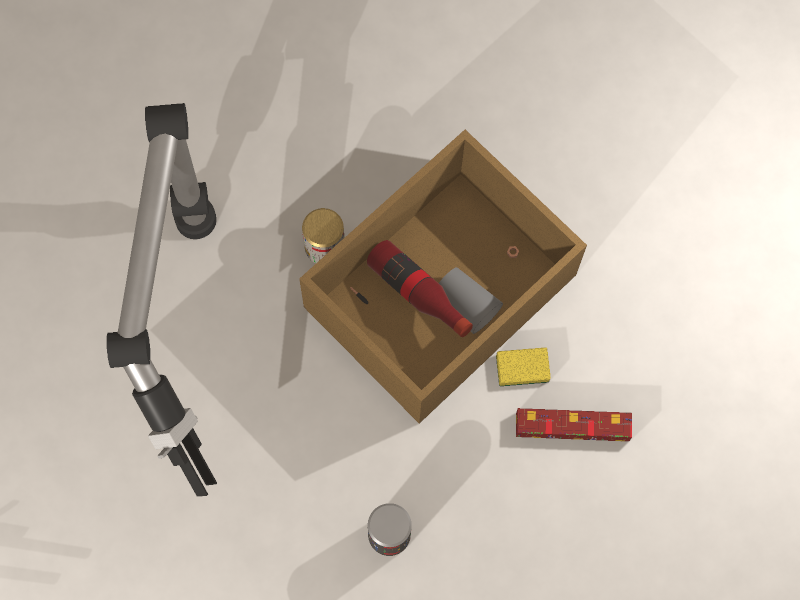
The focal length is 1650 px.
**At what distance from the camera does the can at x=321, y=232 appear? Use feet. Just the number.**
9.6

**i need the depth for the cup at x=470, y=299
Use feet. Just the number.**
9.6

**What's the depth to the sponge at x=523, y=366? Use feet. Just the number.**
9.6

